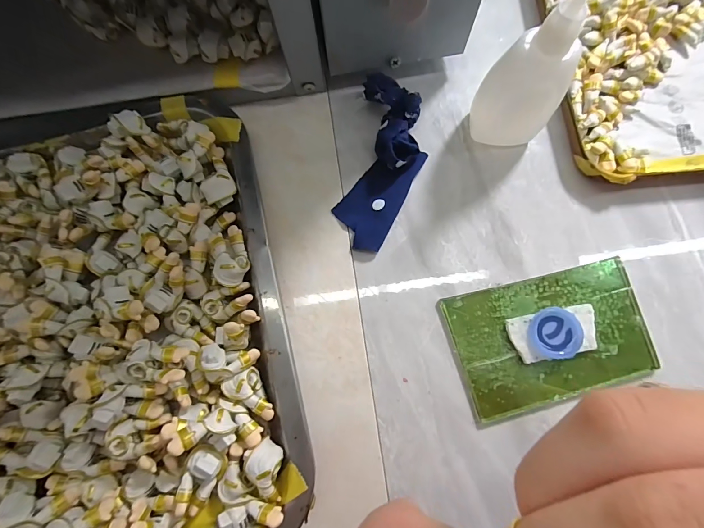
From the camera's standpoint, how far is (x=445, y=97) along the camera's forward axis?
9.08 inches

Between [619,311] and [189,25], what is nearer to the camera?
[619,311]

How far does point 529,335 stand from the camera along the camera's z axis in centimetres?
19.1

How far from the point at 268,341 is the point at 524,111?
191 mm

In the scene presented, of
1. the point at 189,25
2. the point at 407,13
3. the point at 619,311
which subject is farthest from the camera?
the point at 189,25

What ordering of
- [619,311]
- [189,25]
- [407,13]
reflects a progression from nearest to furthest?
[407,13], [619,311], [189,25]

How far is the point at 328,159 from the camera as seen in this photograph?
0.227 metres

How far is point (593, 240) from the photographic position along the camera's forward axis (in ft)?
0.679

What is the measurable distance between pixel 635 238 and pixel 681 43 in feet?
0.453

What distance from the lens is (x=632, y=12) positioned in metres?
0.221

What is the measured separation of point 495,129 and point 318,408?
0.194 metres

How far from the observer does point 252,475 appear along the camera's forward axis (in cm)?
16.8

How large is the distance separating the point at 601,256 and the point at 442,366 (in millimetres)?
114

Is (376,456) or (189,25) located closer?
(376,456)

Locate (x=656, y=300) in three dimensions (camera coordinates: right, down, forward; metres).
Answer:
(0.174, 0.021, 0.198)

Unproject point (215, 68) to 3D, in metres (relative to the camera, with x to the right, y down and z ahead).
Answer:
(-0.085, -0.121, 0.215)

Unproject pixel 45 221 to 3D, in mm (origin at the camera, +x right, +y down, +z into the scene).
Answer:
(-170, -24, 193)

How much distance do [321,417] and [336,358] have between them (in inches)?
1.31

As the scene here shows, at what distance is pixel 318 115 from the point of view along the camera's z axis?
23.2cm

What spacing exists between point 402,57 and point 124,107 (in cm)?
17.0

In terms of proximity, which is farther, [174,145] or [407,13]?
[174,145]

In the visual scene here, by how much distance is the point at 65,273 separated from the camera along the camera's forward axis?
189mm

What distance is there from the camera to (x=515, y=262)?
0.206 metres
